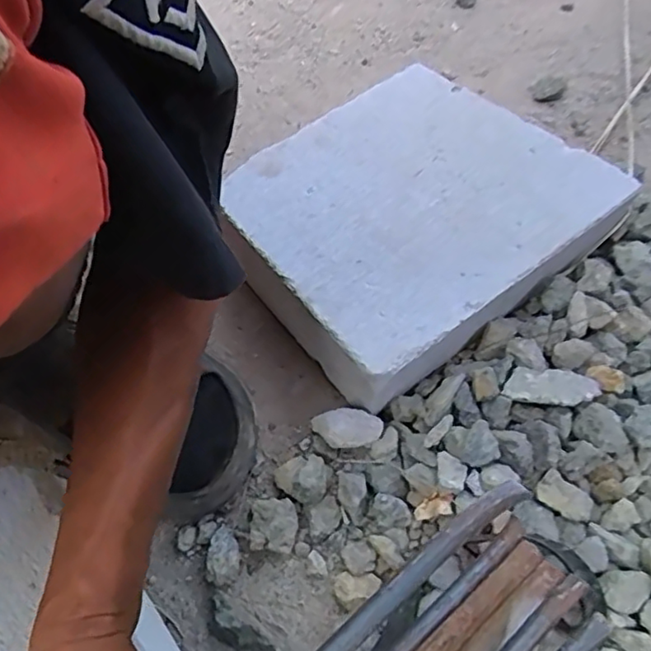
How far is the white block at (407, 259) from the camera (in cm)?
45.8
